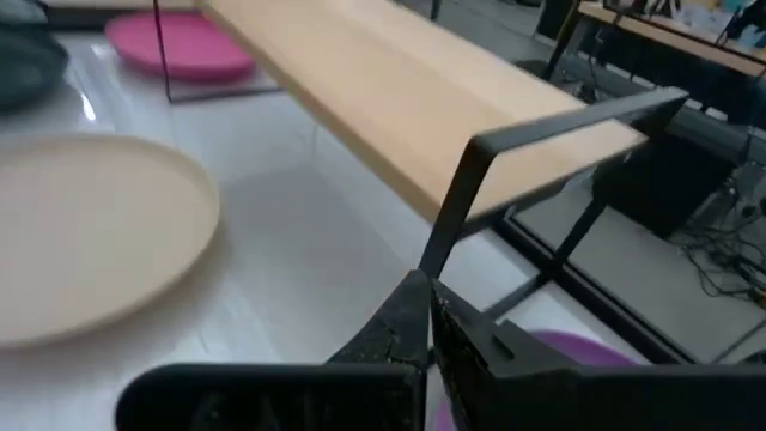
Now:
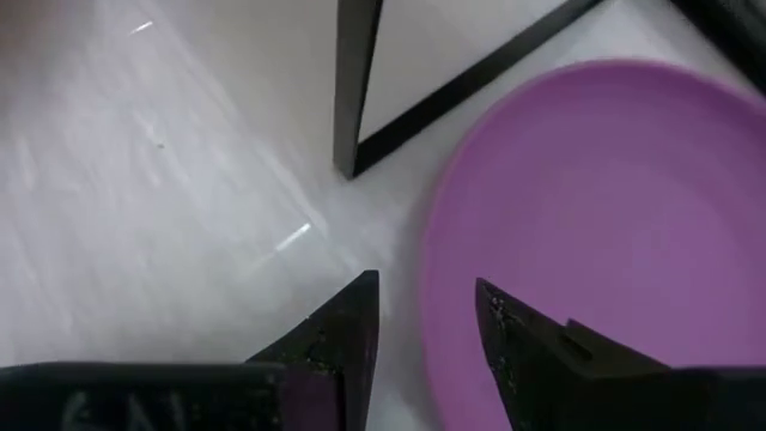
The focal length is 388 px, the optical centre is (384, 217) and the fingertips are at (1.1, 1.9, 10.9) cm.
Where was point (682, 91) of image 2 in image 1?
[596, 354]
